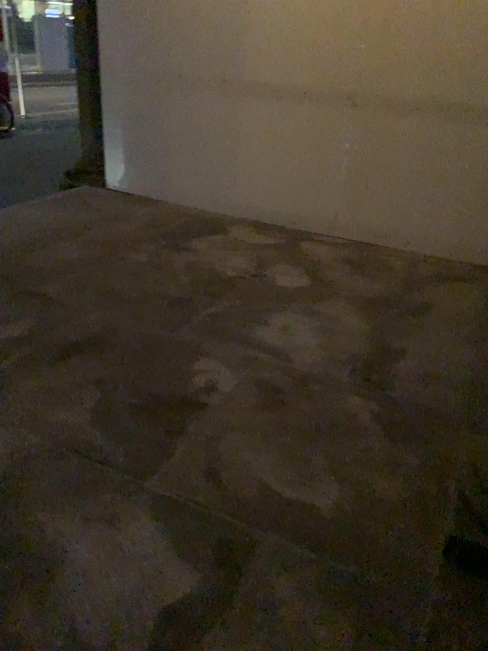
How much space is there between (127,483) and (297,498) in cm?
61

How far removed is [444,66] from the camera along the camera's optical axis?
148 inches

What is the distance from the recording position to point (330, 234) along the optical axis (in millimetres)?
4574

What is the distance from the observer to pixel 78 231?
4266mm

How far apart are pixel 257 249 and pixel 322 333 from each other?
1344 millimetres

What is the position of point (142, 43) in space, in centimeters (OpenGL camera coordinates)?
(-87, 238, -466)

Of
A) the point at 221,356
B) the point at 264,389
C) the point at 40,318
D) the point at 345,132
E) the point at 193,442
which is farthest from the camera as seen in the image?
the point at 345,132

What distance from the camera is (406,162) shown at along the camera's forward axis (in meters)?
4.12

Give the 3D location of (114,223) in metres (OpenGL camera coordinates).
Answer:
(-1.07, 0.79, -4.48)

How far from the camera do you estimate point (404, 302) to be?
3479 mm

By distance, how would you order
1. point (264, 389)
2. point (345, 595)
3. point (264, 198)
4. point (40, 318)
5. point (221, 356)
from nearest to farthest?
point (345, 595) → point (264, 389) → point (221, 356) → point (40, 318) → point (264, 198)

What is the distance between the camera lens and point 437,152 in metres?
4.00

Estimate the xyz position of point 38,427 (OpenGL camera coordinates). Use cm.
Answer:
(-83, -44, -217)

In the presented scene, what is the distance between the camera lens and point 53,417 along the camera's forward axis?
2.24 metres

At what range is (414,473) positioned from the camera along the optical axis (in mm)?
2084

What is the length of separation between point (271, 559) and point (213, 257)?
2.62m

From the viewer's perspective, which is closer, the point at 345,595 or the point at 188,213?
the point at 345,595

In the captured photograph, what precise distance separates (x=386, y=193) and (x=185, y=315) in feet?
6.88

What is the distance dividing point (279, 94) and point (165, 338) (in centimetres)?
250

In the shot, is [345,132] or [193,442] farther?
[345,132]

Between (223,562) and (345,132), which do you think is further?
(345,132)

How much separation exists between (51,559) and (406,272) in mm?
3121

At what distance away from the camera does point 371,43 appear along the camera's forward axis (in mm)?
3908
